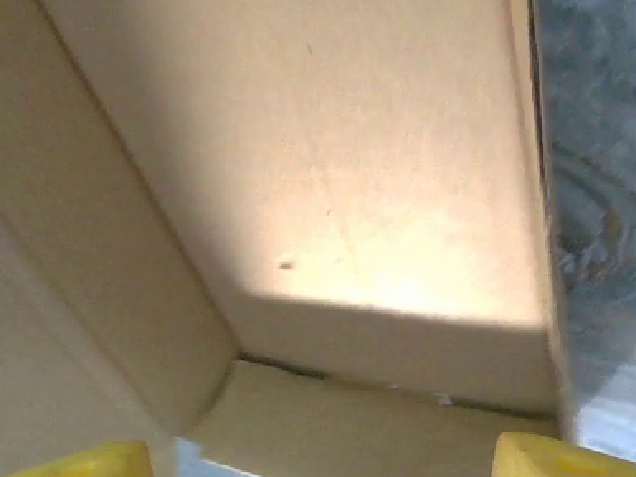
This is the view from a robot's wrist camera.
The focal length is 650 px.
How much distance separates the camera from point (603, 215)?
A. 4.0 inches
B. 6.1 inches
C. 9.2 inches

C.

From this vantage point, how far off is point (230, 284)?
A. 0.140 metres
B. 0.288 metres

B.

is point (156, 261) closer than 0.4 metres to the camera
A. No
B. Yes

B.

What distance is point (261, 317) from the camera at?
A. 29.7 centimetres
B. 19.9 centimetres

A.

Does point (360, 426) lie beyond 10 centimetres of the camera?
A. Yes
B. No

A.

